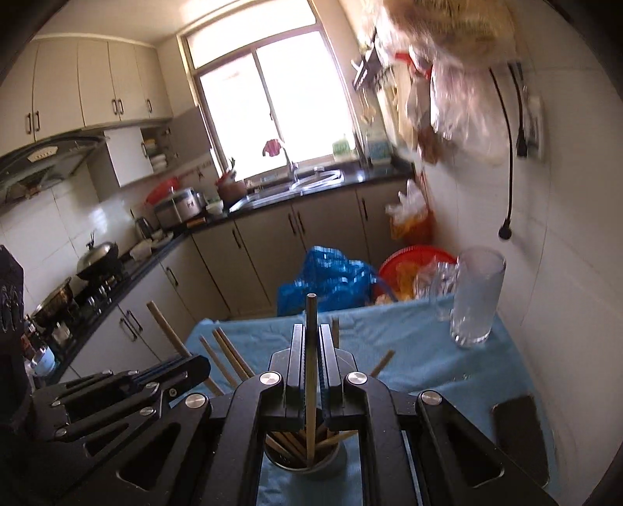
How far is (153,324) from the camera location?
1032 millimetres

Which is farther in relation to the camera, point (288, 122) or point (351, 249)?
point (288, 122)

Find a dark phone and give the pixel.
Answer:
(518,432)

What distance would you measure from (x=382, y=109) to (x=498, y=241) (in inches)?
47.91

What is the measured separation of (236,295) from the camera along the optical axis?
1.699m

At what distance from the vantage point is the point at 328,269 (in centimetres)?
80.7

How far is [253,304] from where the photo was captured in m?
1.720

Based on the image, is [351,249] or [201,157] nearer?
[351,249]

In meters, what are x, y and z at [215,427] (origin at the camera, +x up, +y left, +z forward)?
(-0.053, 0.030, 0.063)

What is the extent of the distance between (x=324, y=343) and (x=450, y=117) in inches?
20.51

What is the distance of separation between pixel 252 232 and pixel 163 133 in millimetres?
1336

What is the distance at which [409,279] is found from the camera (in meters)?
0.787

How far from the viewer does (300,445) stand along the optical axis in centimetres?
20.3

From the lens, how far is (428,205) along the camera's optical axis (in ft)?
3.301

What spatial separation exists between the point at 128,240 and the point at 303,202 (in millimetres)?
1344

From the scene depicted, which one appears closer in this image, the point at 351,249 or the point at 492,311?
the point at 492,311

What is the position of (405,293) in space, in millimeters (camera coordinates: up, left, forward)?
(-85, -335, 760)

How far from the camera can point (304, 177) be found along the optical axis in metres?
1.643

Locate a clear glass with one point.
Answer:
(477, 300)
